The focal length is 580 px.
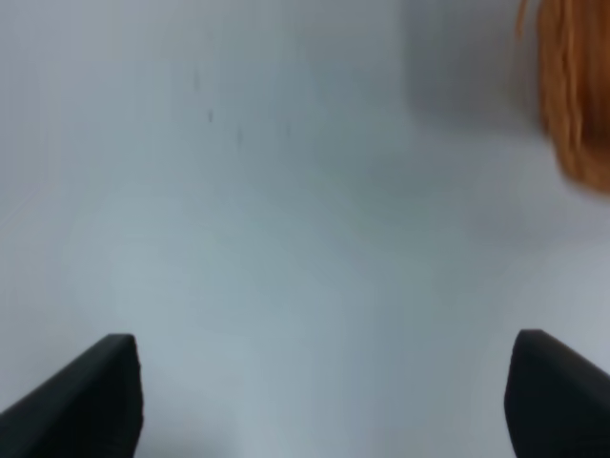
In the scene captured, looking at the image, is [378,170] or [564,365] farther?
[378,170]

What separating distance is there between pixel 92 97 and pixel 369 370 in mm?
269

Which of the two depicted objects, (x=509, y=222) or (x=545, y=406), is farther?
(x=509, y=222)

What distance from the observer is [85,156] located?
39.4 centimetres

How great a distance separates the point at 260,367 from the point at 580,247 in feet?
0.808

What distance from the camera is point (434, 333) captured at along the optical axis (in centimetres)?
41.9

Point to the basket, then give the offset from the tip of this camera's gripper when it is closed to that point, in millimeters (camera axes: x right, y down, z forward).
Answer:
[572, 95], offset (167, -119, 256)

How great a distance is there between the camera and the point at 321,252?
409 millimetres

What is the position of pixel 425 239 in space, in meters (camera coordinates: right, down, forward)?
(0.082, 0.005, 0.414)

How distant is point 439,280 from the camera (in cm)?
41.7

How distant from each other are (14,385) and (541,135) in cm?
40.7

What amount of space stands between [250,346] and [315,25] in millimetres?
228

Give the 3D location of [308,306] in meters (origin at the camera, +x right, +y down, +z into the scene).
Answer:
(-0.001, 0.053, 0.411)

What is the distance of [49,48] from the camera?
388mm

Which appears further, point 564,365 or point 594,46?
point 594,46

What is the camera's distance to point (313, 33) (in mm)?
400

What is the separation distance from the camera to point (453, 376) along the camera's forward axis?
1.384 feet

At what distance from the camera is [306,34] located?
0.399 m
